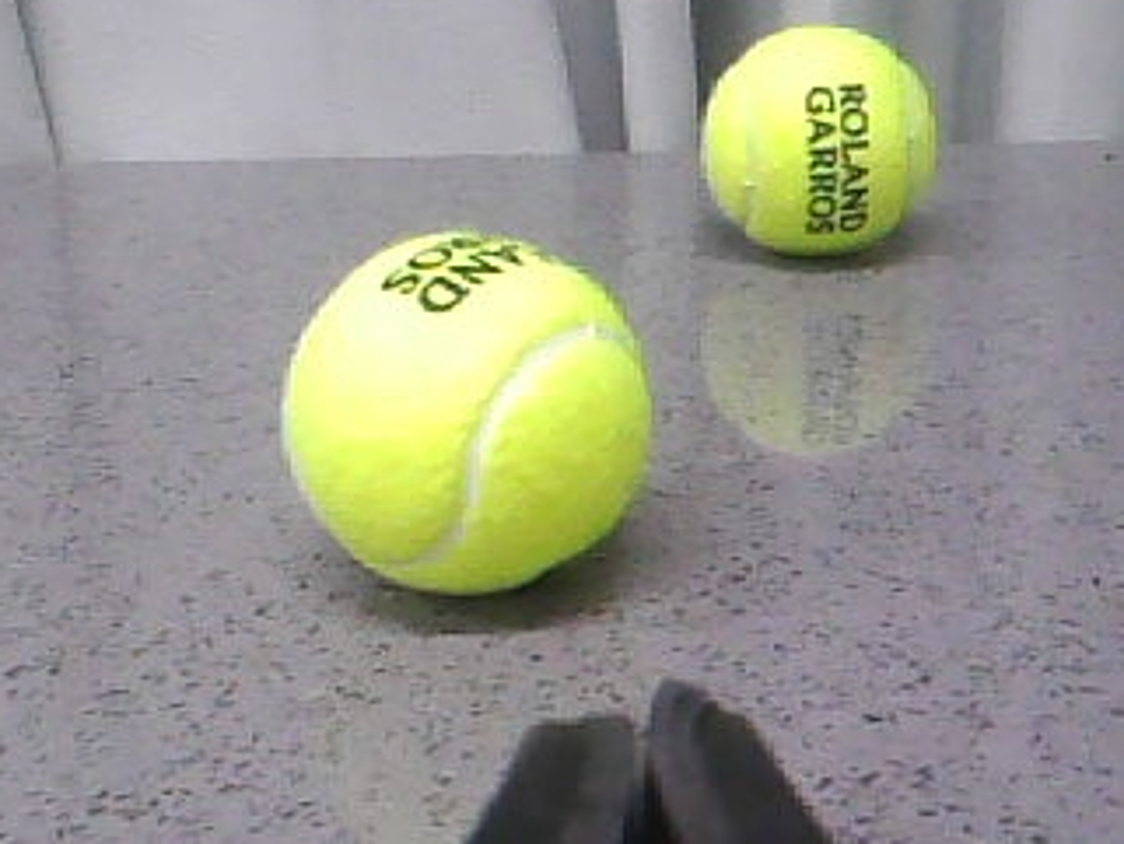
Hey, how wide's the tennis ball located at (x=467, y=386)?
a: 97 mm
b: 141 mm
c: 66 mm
c
